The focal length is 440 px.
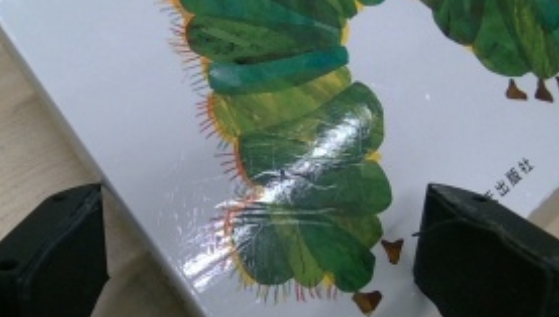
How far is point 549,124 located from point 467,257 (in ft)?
0.228

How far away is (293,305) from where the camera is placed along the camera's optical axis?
0.275 ft

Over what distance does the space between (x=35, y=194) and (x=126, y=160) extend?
0.145ft

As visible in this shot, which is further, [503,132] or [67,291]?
[503,132]

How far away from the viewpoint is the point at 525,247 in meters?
0.069

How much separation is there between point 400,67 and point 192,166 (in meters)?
0.059

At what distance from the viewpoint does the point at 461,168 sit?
0.361ft

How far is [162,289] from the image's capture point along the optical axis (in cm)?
10.6

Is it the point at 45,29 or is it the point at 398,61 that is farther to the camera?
the point at 398,61

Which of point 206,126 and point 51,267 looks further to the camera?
point 206,126

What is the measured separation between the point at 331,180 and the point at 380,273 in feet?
0.071

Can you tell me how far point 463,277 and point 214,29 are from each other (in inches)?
2.80

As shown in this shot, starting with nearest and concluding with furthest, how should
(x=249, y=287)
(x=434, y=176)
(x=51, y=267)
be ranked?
(x=51, y=267)
(x=249, y=287)
(x=434, y=176)

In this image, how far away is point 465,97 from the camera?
11.8 centimetres

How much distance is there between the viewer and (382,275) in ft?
0.303

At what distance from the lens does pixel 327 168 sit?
0.316 ft

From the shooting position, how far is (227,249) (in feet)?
0.272

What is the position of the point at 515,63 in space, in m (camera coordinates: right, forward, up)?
(0.064, 0.131, 0.026)

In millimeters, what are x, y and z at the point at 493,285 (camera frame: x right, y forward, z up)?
(34, 73, -20)

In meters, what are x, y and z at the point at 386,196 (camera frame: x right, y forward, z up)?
(0.023, 0.099, -0.009)

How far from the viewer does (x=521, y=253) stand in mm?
68

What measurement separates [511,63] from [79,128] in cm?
11.4

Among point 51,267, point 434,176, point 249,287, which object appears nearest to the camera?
point 51,267
